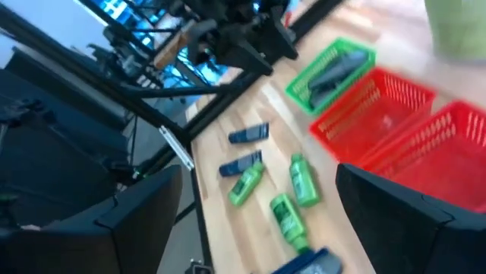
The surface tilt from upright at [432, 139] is 10°.
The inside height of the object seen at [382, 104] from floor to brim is 5 cm.
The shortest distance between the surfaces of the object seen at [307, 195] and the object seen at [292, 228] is 1 cm.
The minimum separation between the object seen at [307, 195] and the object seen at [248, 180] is 8 cm.
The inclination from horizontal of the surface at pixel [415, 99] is 81°.
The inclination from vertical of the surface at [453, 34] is 1°.
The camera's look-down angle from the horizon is 38°.
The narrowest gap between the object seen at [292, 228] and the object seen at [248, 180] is 7 cm.
